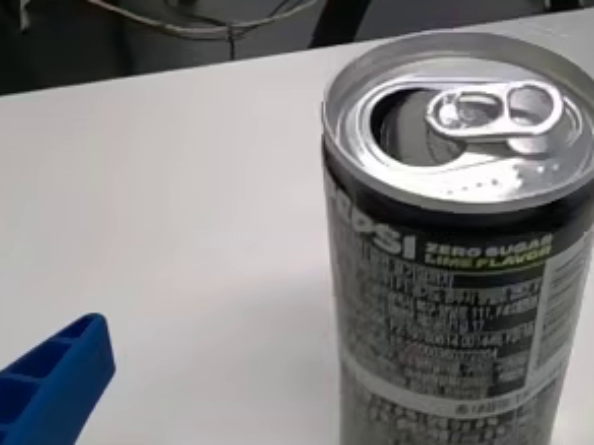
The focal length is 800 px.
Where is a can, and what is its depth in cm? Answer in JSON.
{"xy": [462, 212], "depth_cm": 12.4}
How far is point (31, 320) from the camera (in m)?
0.231
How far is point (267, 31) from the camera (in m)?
2.011
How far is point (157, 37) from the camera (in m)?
1.961
